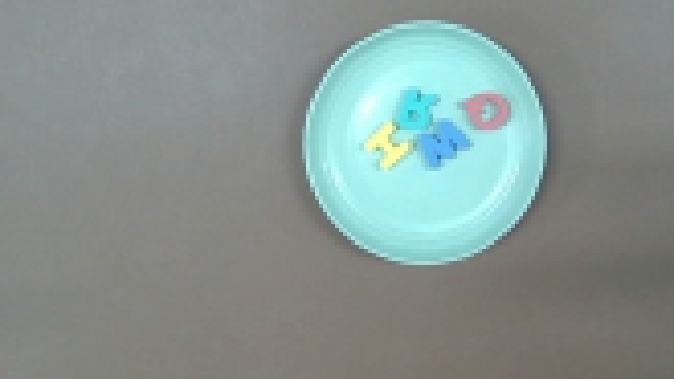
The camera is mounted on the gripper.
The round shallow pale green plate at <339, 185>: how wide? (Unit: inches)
7.8 in.
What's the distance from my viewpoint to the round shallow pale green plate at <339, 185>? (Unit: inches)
23.7 in.
